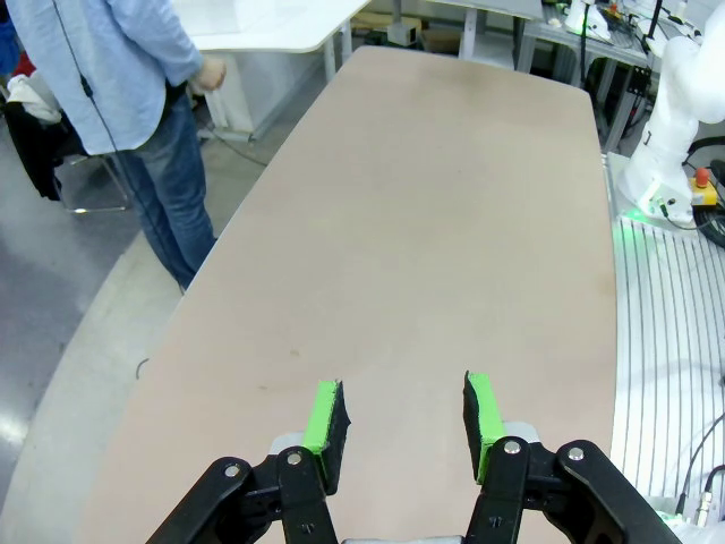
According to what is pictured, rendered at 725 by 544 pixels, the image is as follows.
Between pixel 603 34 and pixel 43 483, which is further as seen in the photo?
pixel 603 34

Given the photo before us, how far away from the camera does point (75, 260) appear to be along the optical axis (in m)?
1.796

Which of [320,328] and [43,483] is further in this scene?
[43,483]

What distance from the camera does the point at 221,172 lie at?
2.071m

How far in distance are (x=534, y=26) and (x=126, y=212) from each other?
2280 mm

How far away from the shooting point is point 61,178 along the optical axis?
85.85 inches

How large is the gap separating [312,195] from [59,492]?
156.2 cm

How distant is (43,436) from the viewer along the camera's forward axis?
127.8cm

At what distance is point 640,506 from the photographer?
7.0cm

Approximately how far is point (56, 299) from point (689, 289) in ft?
8.158

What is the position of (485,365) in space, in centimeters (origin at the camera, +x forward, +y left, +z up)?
(48.6, -14.2, -8.9)

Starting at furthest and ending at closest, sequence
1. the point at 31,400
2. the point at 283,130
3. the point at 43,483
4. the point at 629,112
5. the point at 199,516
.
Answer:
the point at 283,130 > the point at 629,112 > the point at 31,400 > the point at 43,483 > the point at 199,516

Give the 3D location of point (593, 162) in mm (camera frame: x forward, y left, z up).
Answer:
(695, -436, 256)

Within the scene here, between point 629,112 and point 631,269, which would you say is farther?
point 629,112

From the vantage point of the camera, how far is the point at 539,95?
2.716ft

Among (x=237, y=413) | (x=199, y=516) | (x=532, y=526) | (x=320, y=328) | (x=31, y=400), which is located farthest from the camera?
(x=31, y=400)

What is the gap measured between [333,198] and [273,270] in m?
0.161

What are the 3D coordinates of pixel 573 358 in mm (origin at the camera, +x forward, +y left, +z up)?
(484, -264, -85)

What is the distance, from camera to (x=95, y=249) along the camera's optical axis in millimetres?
1824

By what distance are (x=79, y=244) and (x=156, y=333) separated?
89.5 centimetres

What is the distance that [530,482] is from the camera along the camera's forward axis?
0.307ft

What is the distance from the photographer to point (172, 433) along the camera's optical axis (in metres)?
0.445

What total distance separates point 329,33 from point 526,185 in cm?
80.4
